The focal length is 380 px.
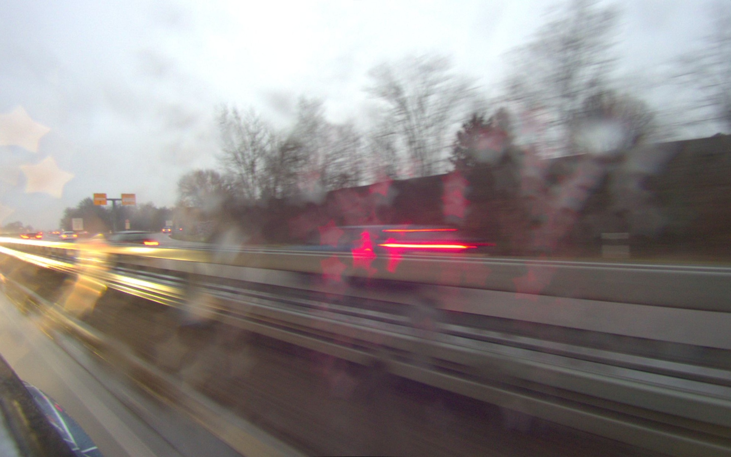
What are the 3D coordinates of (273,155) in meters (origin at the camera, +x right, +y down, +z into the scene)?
(-8.65, -6.96, 37.84)

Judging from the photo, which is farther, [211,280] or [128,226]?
[128,226]

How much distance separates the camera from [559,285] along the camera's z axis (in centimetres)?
215

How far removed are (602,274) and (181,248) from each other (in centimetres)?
535

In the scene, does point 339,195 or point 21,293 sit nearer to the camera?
point 21,293

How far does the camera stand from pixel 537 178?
2363 cm

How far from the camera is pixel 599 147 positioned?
17.2 metres

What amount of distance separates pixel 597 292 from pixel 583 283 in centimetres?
9

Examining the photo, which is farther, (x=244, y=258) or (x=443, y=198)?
(x=443, y=198)

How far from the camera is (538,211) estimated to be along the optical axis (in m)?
21.9

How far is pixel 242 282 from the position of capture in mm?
10569

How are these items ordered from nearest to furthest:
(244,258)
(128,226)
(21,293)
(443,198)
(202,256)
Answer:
1. (244,258)
2. (202,256)
3. (21,293)
4. (443,198)
5. (128,226)

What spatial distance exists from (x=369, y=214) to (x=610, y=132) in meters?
16.4

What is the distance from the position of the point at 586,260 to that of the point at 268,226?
1432 inches

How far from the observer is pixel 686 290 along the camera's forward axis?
1.83m

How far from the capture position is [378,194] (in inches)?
1253

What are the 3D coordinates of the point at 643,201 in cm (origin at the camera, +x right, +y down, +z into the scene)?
(1322, -117, 1771)

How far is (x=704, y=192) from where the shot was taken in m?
16.6

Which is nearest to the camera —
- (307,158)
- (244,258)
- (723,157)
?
(244,258)

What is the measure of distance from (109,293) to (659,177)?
67.5 ft

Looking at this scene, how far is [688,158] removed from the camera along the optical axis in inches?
730

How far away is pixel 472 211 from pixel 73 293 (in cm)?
2045

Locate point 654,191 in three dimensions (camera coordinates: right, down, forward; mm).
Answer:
(12700, -1492, 16354)
